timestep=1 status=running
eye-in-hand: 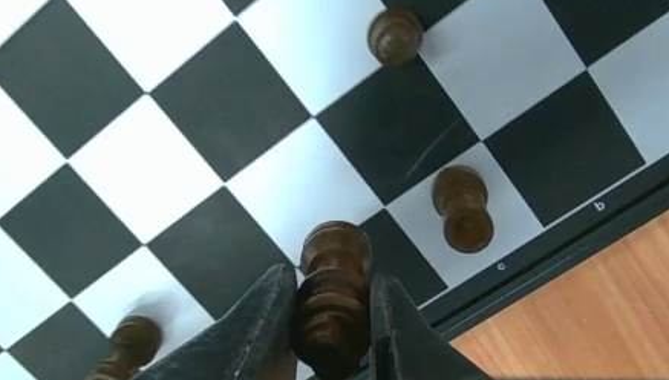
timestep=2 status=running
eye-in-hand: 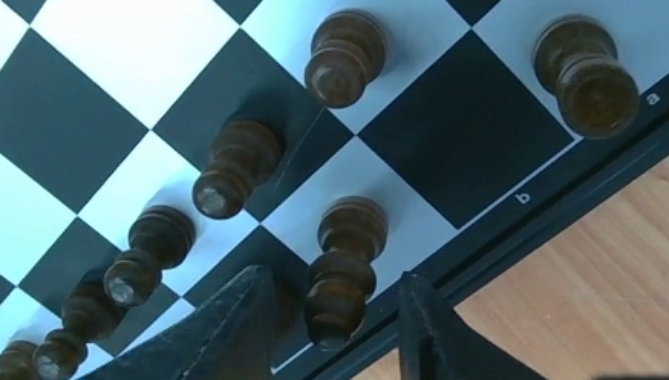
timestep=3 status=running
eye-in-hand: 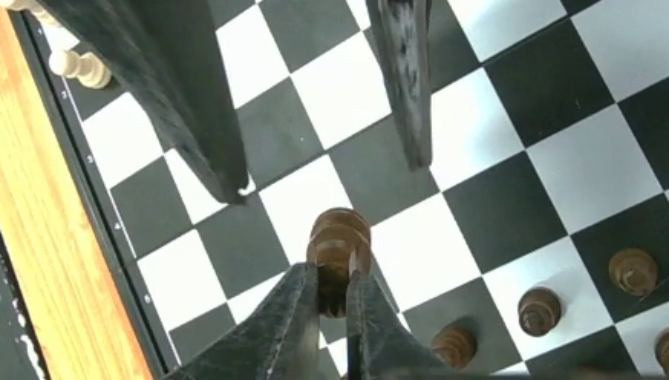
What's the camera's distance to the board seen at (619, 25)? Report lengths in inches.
around 9.1 inches
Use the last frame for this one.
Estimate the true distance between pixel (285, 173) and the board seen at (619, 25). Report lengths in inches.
around 5.6 inches
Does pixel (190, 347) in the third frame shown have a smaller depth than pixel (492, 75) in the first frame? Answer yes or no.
no
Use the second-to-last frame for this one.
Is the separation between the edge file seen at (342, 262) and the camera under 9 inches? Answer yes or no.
yes
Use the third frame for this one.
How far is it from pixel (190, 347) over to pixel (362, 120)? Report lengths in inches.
around 5.1 inches
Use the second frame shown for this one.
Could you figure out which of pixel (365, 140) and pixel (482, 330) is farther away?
pixel (482, 330)
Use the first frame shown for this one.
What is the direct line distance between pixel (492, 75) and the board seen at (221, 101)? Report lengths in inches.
around 3.1 inches
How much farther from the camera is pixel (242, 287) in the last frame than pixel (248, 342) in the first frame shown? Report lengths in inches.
7.4 inches
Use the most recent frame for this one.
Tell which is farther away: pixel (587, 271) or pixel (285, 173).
pixel (285, 173)
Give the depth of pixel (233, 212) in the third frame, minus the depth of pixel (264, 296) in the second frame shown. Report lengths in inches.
5.9 inches
